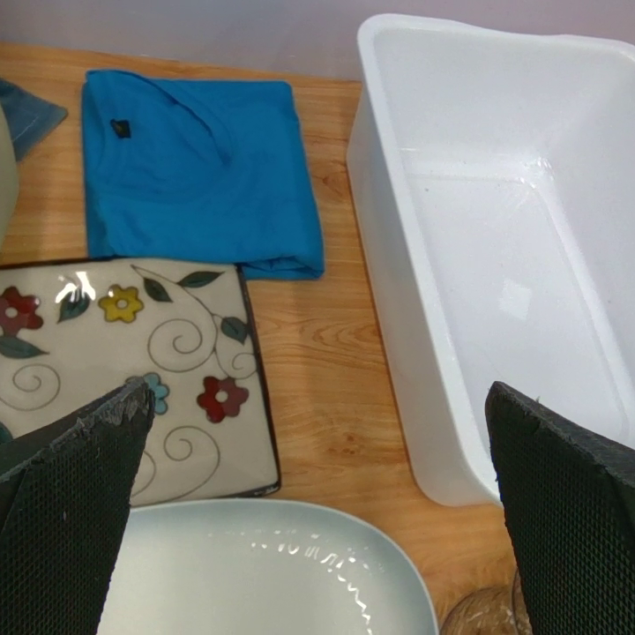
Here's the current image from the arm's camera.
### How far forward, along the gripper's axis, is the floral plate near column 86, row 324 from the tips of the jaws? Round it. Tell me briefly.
Roughly 21 centimetres ahead of the tips.

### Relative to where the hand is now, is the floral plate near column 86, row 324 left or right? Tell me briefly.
Left, judging by the image.

